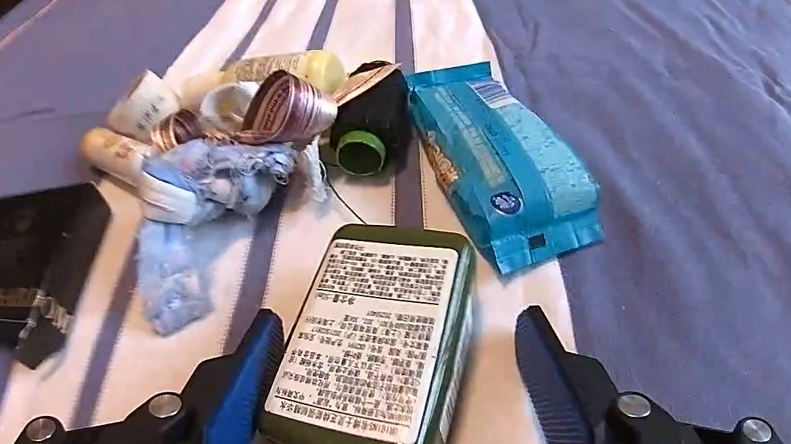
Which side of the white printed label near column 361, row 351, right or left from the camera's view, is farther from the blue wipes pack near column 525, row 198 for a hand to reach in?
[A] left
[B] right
[A]
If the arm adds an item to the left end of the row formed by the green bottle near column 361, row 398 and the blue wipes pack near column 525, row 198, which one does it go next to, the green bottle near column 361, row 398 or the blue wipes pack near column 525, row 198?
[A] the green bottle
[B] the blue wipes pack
[A]
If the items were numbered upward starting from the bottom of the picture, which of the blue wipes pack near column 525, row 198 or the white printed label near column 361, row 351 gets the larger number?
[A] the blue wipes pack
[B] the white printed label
[A]
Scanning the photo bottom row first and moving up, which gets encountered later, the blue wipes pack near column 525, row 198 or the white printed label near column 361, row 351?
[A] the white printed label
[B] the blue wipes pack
[B]
